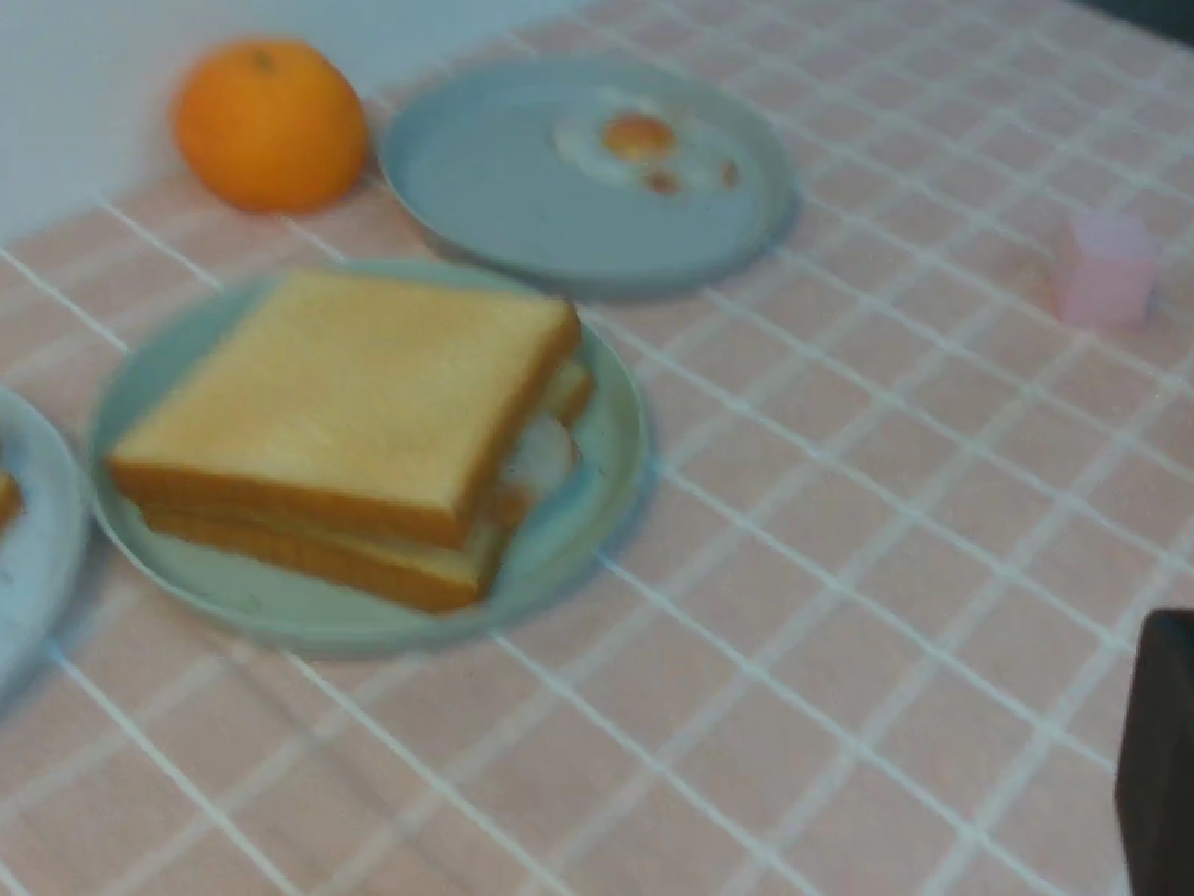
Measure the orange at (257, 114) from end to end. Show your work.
Physical size ≈ 8.0 cm
Edges: (202, 59), (339, 196)
Apparent size = √((339 - 202)² + (196 - 59)²) = 194 px
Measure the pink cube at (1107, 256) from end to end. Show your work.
Physical size ≈ 5.0 cm
Edges: (1099, 327), (1113, 213)
Apparent size = √((1113 - 1099)² + (327 - 213)²) = 115 px
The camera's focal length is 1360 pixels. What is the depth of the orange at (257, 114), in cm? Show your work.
Depth = focal length × physical size / apparent size = 1360 × 8.0 / 194 = 56.1 cm
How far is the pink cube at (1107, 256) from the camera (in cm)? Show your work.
Depth = focal length × physical size / apparent size = 1360 × 5.0 / 115 = 59.1 cm
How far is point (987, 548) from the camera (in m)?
0.486
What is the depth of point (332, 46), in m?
0.660
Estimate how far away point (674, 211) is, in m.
0.629
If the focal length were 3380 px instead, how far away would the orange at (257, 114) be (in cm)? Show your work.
Depth = focal length × physical size / apparent size = 3380 × 8.0 / 194 = 139.4 cm
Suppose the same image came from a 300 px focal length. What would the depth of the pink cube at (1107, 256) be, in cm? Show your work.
Depth = focal length × physical size / apparent size = 300 × 5.0 / 115 = 13.0 cm
